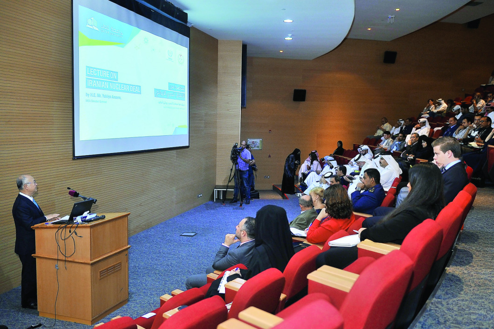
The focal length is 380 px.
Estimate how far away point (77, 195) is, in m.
3.417
